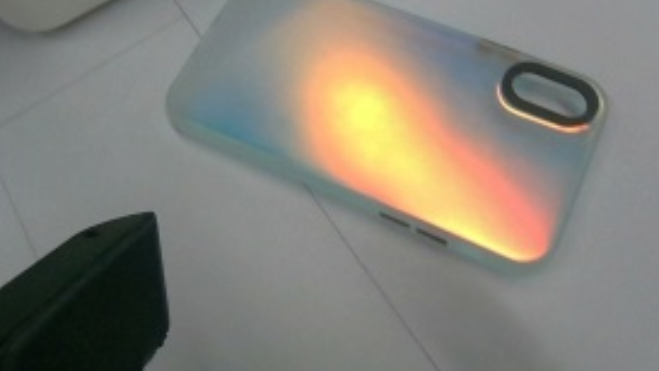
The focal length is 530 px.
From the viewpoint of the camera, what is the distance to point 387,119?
0.601 ft

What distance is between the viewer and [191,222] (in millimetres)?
187

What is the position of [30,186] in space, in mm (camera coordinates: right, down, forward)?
(-110, 1, 204)

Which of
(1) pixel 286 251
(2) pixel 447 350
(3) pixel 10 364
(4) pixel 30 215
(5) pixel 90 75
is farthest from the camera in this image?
(5) pixel 90 75

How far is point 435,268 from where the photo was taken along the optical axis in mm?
167

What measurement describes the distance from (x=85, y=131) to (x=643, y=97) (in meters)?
0.206

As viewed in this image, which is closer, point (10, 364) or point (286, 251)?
point (10, 364)

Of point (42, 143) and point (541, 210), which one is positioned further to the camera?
point (42, 143)

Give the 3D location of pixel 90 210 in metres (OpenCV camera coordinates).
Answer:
(-0.085, 0.009, 0.196)

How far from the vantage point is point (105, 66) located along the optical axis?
22.0cm

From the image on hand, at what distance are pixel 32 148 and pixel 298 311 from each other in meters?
0.124

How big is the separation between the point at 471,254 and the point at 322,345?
56mm

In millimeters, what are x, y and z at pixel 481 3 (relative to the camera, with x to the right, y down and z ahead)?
(60, -71, 203)

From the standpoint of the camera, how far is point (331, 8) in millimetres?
202

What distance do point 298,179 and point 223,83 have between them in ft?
0.154

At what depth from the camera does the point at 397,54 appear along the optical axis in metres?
0.192

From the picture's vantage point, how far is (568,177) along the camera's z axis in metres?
0.167

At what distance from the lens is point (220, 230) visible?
18.4 centimetres

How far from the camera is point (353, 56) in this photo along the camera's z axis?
194 millimetres

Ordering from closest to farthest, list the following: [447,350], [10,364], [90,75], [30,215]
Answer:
[10,364] → [447,350] → [30,215] → [90,75]

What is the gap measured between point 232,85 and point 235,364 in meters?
0.098

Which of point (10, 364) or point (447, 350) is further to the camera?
point (447, 350)
